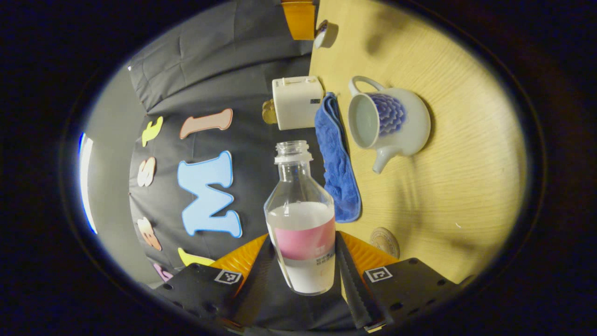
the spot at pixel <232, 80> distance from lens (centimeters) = 45.5
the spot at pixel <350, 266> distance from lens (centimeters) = 7.4
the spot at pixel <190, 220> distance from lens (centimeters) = 44.0
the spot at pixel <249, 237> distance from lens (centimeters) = 45.4
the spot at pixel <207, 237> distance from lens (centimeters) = 43.6
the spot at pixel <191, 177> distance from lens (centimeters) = 46.5
